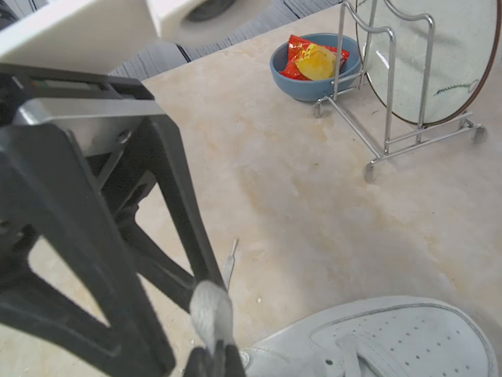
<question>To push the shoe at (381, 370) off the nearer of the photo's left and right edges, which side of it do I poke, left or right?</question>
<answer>Left</answer>
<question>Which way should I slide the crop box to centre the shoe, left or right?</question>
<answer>Right</answer>
